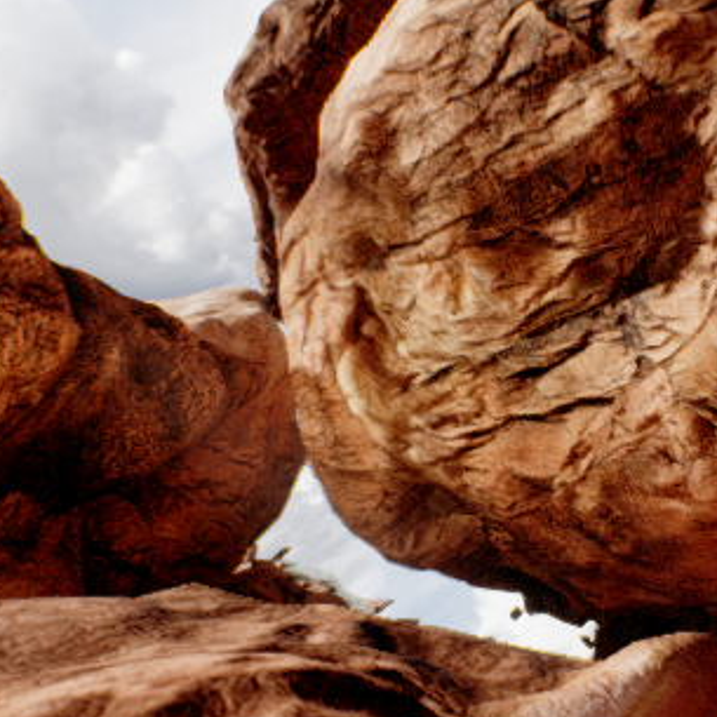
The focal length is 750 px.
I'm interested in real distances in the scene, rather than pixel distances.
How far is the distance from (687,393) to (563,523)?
5423 mm

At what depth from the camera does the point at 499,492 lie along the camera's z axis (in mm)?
21898

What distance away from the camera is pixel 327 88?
46794 millimetres

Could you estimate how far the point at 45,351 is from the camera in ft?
107

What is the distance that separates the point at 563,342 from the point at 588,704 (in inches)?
687

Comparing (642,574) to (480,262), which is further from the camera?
(480,262)

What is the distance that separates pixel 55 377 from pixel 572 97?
915 inches

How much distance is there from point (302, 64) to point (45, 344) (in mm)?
23761

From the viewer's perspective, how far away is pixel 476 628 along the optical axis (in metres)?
48.0

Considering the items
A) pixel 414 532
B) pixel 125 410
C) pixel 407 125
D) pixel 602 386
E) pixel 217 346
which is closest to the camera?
pixel 602 386

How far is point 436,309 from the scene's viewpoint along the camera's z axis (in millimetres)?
23313

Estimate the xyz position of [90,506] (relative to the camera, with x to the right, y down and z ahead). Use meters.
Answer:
(-12.63, 7.46, 39.44)

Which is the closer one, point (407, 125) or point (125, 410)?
point (407, 125)

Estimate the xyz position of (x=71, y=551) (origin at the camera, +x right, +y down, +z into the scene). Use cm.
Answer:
(-1331, 946, 3866)

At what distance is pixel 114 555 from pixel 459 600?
24494 millimetres

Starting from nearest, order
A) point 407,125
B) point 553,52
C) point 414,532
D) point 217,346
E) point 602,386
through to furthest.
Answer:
1. point 602,386
2. point 553,52
3. point 407,125
4. point 414,532
5. point 217,346

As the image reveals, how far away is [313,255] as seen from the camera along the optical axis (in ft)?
87.9

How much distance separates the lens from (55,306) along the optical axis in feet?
111

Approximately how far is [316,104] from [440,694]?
1797 inches

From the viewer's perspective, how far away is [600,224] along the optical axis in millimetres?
20863

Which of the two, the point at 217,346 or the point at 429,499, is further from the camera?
the point at 217,346

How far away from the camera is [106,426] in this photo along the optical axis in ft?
122

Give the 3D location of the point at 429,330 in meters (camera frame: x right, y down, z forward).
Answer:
(2.29, -0.80, 23.41)
